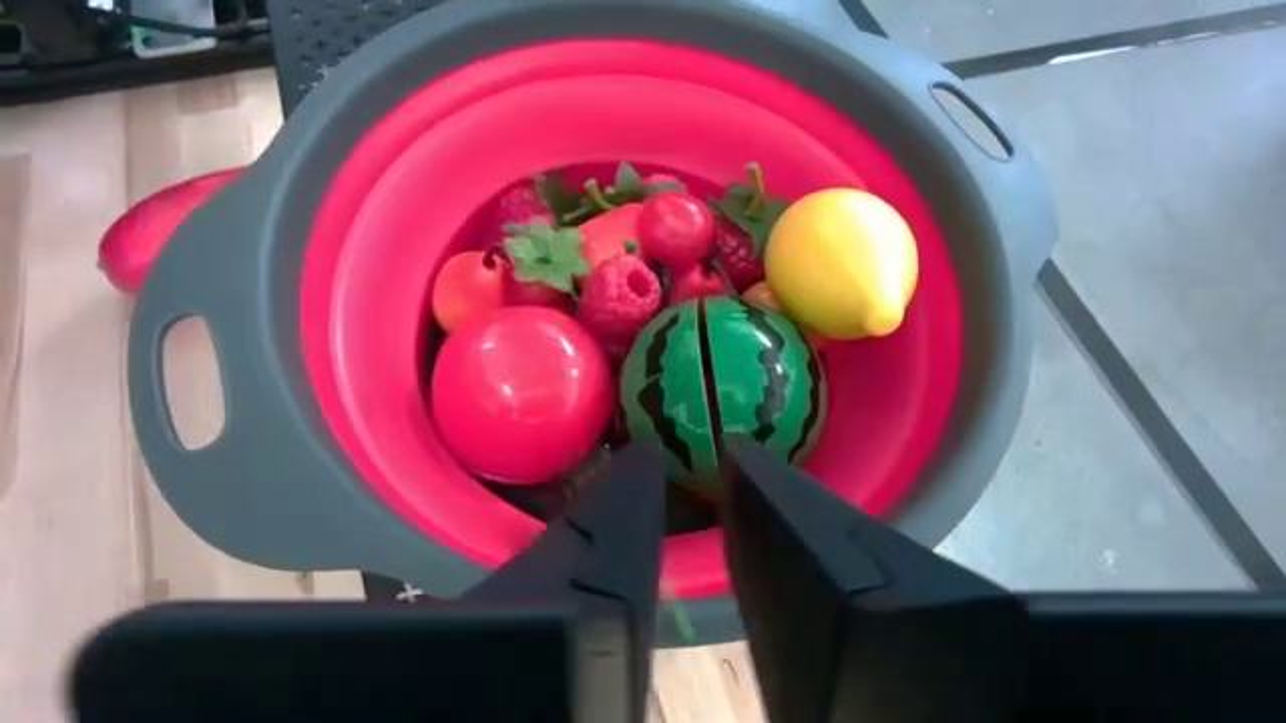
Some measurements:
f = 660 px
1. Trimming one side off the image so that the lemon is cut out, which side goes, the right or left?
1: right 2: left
1
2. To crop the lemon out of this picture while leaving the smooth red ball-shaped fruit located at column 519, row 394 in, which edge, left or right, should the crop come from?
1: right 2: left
1
